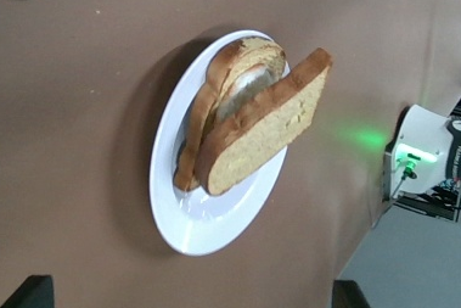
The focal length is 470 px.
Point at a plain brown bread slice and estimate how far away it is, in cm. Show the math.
Position in the image: (246, 140)
Opposite edges: (197, 177), (326, 78)
Size in pixels = √((326 − 197)² + (177 − 78)²) = 163 px
Real size ≈ 14.3 cm
Distance = focal length × real size / size in pixels = 470 × 14.3 / 163 = 41.2 cm
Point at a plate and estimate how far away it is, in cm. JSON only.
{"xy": [197, 222], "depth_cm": 45.4}
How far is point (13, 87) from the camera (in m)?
0.297
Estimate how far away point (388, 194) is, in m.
1.065
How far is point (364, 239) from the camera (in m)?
1.016
